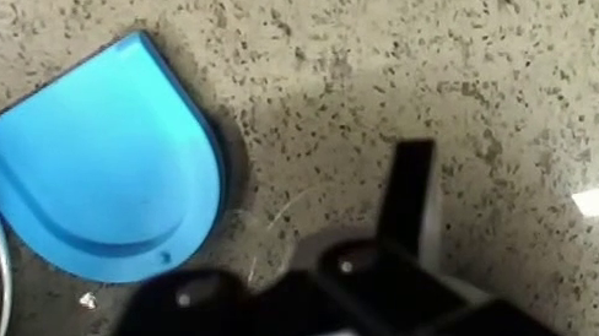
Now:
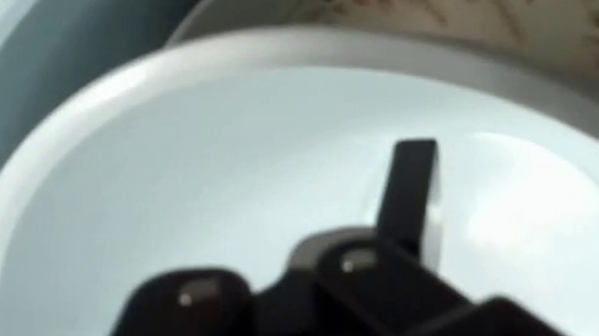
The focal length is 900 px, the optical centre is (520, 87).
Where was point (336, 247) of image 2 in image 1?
on the gripper
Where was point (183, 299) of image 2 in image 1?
on the gripper
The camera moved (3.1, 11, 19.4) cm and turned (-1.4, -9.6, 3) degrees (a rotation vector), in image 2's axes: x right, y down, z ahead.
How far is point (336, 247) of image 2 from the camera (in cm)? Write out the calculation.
In image 1: it moves with the camera, so can't triangulate
Estimated depth ≈ 11.7 cm
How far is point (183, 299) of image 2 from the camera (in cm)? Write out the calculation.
In image 1: it moves with the camera, so can't triangulate
Estimated depth ≈ 10.4 cm
